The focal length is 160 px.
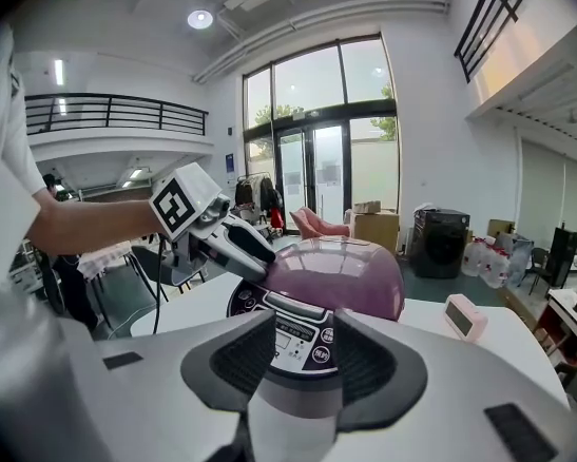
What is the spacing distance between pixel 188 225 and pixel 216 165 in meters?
4.797

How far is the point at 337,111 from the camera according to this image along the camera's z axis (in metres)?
2.649

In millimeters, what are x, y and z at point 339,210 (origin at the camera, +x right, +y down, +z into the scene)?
(1053, -435, 3218)

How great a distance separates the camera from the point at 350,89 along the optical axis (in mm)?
2410

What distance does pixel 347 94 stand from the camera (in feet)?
8.124

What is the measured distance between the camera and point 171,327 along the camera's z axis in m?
0.392

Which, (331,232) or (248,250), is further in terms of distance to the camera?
(331,232)

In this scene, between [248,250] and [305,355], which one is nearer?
[305,355]

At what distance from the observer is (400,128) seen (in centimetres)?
204.1

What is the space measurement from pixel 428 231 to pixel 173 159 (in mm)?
6684

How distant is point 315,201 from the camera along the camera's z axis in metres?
3.415

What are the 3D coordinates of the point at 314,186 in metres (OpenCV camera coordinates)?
(0.558, -0.967, 3.334)

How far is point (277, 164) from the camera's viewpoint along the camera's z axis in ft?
11.776

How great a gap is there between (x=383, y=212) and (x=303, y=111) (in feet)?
9.352

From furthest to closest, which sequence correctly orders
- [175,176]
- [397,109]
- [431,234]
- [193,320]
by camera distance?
[397,109]
[431,234]
[193,320]
[175,176]

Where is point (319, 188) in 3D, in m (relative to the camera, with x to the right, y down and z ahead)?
(0.646, -0.919, 3.318)

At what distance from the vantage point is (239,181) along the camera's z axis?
378.3 cm

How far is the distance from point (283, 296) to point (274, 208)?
11.123ft

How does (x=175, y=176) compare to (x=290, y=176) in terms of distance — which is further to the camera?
(x=290, y=176)

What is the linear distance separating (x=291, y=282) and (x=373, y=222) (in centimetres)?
179.4

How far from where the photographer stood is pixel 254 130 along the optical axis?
3658 mm

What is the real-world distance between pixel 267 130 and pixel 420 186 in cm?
346.3

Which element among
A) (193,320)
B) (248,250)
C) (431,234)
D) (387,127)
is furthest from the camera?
(387,127)
